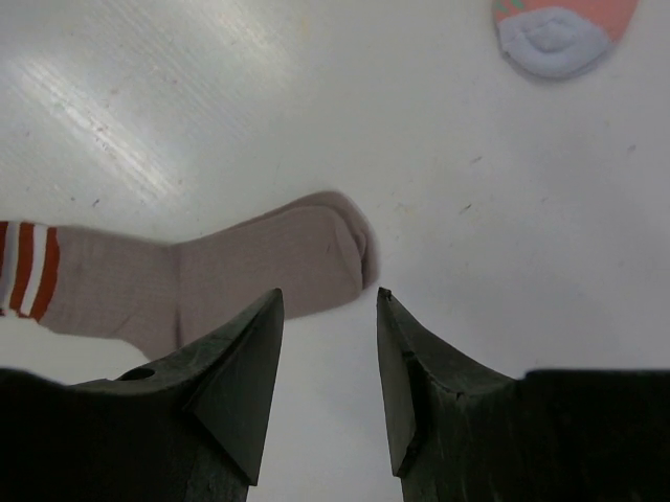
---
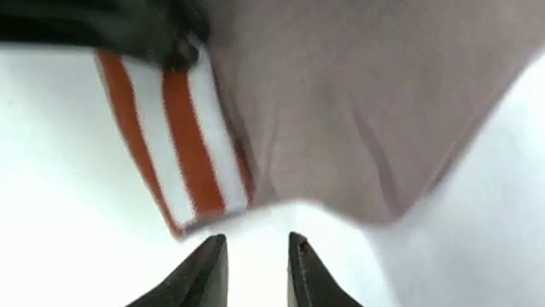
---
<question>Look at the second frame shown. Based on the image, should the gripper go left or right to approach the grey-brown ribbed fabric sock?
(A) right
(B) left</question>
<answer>A</answer>
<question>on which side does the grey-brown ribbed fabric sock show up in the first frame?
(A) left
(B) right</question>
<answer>A</answer>
